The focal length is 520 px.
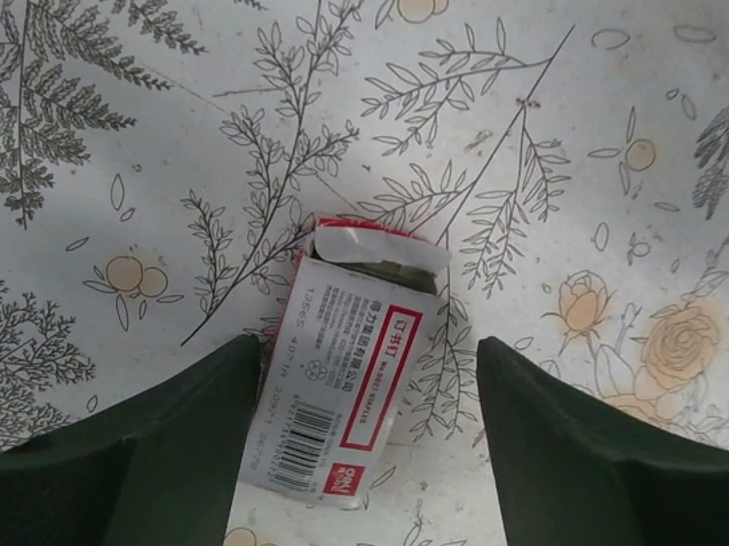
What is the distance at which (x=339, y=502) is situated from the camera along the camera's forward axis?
0.160 m

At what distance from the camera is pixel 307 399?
14.2cm

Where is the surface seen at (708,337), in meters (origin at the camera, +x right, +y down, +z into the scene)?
(0.113, 0.021, 0.165)

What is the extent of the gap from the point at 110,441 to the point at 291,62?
9.9 centimetres

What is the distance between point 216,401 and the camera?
111 millimetres

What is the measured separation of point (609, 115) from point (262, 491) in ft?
0.504

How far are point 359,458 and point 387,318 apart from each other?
49mm

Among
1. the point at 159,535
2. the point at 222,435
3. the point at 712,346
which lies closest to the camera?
the point at 159,535

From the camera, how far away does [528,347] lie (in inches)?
6.30

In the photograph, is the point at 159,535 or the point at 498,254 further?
the point at 498,254

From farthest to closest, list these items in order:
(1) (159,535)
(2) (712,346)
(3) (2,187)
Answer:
1. (2) (712,346)
2. (3) (2,187)
3. (1) (159,535)

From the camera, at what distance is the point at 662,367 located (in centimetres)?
16.6

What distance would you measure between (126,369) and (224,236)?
0.048 m

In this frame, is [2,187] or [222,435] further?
[2,187]

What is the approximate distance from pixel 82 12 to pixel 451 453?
0.525 ft

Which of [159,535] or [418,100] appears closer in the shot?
[159,535]

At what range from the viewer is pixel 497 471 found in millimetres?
122

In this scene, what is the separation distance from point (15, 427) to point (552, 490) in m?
0.148

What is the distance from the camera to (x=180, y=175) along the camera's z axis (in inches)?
5.43

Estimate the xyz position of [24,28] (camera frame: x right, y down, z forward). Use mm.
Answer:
(-82, -59, 126)

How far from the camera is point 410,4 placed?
133 mm

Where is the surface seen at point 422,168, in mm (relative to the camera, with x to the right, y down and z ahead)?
(16, -29, 143)

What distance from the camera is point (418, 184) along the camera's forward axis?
14.4cm
